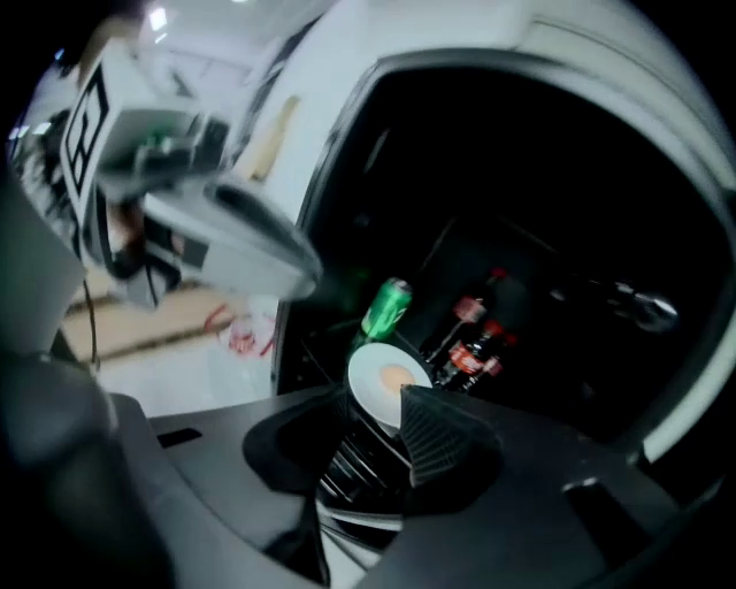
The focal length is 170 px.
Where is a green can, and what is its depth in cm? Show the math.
Position in the image: (385, 307)
Edges: (371, 301), (400, 318)
Apparent span = sqrt((400 - 371)^2 + (318 - 301)^2) = 34 px
Actual span: about 6.3 cm
Distance = focal length * actual span / apparent span = 170 * 6.3 / 34 = 31.5 cm
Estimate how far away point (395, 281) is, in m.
0.320
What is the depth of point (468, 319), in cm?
31.0
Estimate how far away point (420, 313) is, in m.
0.438
